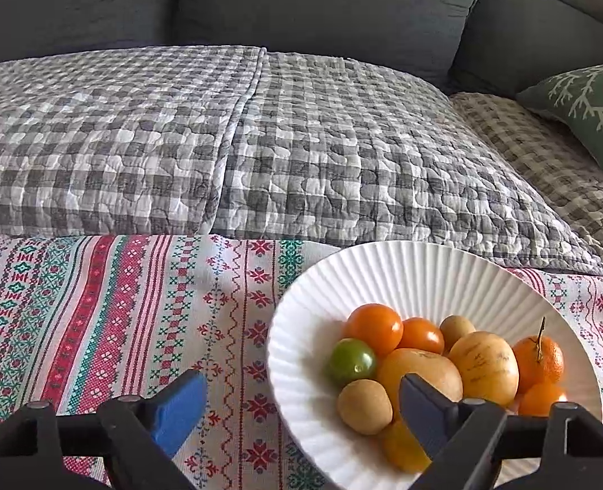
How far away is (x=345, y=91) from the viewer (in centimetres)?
57.6

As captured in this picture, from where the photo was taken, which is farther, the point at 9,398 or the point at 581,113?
the point at 581,113

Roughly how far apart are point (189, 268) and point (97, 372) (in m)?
0.10

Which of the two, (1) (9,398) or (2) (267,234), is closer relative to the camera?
(1) (9,398)

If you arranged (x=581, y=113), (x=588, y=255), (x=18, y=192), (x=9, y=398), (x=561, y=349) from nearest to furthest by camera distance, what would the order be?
(x=9, y=398), (x=561, y=349), (x=18, y=192), (x=588, y=255), (x=581, y=113)

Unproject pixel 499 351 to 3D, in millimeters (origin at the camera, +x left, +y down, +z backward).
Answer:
(-109, 57, -208)

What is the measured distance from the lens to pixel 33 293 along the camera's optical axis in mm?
266

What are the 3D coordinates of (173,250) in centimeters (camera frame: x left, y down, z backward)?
(9.5, 0.3, -30.4)

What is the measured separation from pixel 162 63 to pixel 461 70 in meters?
0.56

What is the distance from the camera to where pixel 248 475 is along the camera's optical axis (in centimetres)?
19.2

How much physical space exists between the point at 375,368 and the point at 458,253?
13.2cm

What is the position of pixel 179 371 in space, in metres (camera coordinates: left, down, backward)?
(0.071, 0.072, -0.228)

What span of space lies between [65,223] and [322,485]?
0.28 metres

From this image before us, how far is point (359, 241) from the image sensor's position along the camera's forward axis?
341 millimetres

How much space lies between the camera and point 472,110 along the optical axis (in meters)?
0.69

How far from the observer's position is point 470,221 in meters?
0.35

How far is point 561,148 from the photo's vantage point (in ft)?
1.75

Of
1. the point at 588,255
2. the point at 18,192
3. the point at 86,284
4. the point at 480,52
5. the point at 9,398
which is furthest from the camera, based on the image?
the point at 480,52

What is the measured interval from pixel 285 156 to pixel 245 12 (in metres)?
0.50

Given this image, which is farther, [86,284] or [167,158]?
[167,158]

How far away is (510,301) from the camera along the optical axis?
0.907ft

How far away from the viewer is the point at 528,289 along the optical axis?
277 mm

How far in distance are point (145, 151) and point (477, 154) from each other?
1.119 feet
